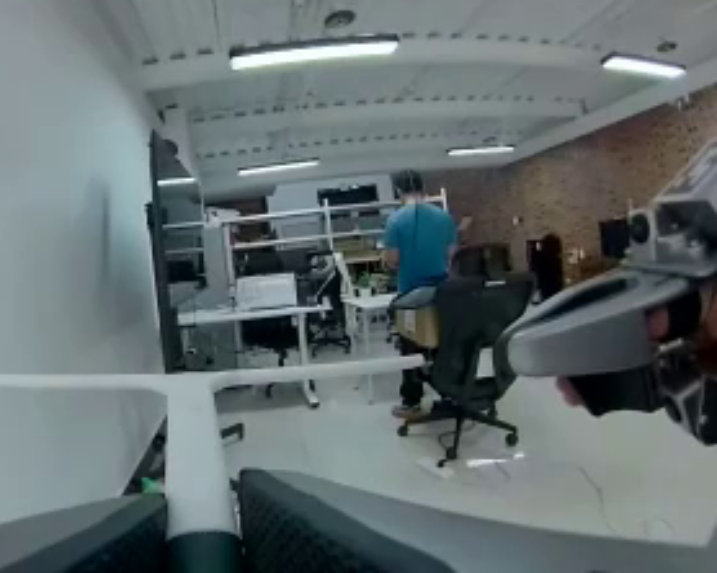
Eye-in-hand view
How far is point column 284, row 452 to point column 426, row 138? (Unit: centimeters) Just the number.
446.7
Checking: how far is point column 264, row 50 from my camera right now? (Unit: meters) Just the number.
2.206
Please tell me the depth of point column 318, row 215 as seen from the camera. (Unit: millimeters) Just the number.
4607
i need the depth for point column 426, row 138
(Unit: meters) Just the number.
5.278
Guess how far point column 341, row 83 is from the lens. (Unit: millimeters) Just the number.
4112
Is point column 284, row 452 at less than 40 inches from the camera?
no
